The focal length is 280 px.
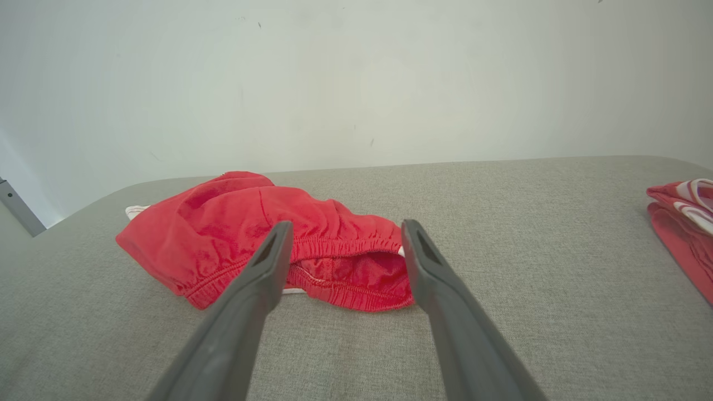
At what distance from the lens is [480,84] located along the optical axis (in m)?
0.486

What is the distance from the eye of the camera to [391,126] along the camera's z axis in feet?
1.818

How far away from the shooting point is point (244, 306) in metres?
0.074

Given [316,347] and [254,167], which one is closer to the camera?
[316,347]

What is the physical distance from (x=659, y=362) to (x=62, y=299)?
0.499 meters

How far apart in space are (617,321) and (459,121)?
0.440 m

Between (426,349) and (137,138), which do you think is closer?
(426,349)

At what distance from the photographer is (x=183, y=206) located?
0.776 ft

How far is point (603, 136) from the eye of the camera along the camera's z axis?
487 millimetres

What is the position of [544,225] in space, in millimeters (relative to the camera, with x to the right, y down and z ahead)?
(175, 3, 253)

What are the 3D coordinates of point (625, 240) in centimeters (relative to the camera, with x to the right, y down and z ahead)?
(22.7, 1.6, 22.4)

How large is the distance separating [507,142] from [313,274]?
49.7cm

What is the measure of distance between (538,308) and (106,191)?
1069 mm

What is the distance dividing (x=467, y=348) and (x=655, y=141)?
2.241 feet

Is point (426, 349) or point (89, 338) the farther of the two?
point (89, 338)

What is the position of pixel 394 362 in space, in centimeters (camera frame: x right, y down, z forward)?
(2.3, 9.0, 17.2)

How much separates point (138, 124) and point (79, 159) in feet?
0.913

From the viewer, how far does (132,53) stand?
1.876ft

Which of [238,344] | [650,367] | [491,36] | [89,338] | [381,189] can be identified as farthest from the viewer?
[491,36]

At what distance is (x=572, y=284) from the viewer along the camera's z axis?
0.197 meters

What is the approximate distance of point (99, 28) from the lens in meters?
0.556

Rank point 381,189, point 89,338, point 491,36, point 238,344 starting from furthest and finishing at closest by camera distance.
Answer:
point 491,36, point 381,189, point 89,338, point 238,344

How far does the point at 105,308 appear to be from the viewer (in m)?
0.249
